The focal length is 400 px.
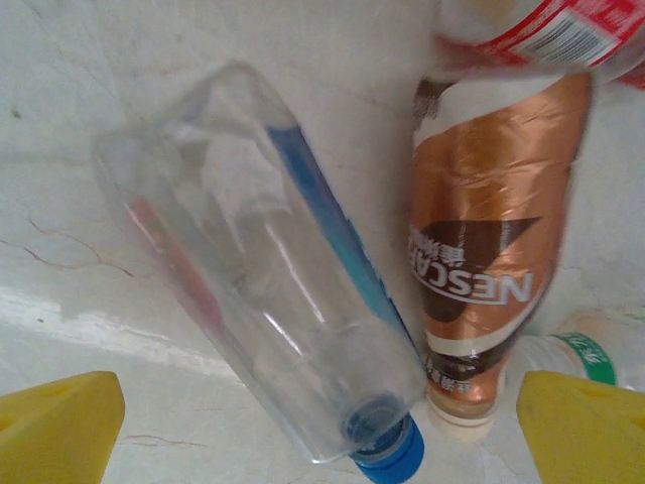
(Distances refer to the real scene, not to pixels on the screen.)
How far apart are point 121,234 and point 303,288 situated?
70 millimetres

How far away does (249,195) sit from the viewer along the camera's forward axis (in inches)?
3.86

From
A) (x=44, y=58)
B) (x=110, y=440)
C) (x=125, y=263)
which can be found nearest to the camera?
(x=110, y=440)

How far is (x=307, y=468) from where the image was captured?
0.621 ft

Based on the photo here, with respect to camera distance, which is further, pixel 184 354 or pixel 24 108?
pixel 184 354

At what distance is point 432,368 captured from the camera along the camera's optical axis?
18.0 cm

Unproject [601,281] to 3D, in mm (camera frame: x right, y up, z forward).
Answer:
(178, -24, 245)

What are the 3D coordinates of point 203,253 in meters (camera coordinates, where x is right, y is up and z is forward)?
(-0.028, -0.003, 0.098)

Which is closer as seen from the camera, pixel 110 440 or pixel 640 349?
pixel 110 440

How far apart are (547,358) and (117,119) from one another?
20.8 cm

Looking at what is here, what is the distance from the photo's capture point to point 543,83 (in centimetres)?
11.1

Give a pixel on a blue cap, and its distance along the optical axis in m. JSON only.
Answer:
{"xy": [393, 459], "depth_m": 0.151}

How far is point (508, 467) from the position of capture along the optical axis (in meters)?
0.252

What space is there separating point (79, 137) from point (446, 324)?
145 mm

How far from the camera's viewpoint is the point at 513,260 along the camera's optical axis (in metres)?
0.130

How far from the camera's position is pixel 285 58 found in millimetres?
142

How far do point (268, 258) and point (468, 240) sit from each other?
0.226 feet

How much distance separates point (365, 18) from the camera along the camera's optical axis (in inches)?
5.91
